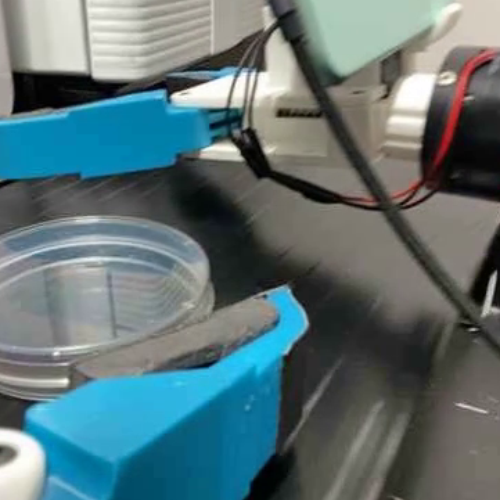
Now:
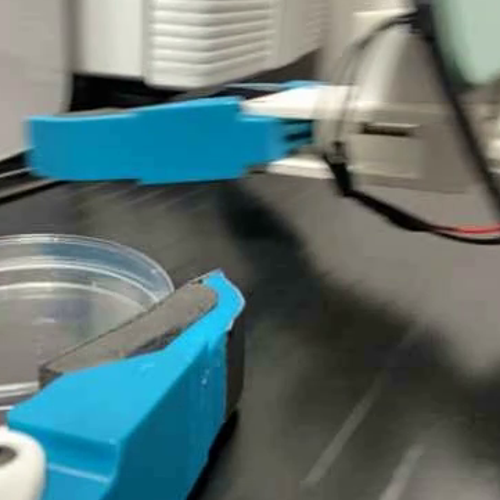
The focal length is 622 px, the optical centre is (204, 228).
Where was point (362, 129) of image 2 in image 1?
[276, 113]
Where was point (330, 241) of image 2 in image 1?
[262, 215]
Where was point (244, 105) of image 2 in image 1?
[171, 98]
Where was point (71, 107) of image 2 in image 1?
[14, 107]
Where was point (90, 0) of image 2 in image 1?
[29, 1]
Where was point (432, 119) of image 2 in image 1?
[334, 101]
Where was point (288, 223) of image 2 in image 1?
[225, 202]
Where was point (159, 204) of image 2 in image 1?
[106, 192]
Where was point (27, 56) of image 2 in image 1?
out of view
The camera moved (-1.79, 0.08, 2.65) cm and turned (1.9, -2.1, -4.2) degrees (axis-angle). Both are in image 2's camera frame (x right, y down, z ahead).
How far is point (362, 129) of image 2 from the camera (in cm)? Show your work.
Match in image 1: (276, 113)
Lens distortion: small
With the camera's turn undone = (276, 113) rotated by (-1.9, 2.1, 4.2) degrees = (306, 140)
Parallax in x = 306 - 362 = -56 px
Pixels from centre = 306 - 204 = 102 px
Depth = (focal length * move right - pixels from centre * move ahead) / parallax = (622 * (-1.79) - 102 * 2.65) / (-56) = (-1113.38 - 270.3) / (-56) = -1383.68 / (-56) = 24.7 cm
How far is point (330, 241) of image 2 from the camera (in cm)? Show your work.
Match in image 1: (262, 215)
Lens distortion: small
With the camera's turn undone = (262, 215) rotated by (-1.9, 2.1, 4.2) degrees = (285, 241)
Parallax in x = 285 - 330 = -45 px
Pixels from centre = 285 - 204 = 81 px
Depth = (focal length * move right - pixels from centre * move ahead) / parallax = (622 * (-1.79) - 81 * 2.65) / (-45) = (-1113.38 - 214.65) / (-45) = -1328.03 / (-45) = 29.5 cm
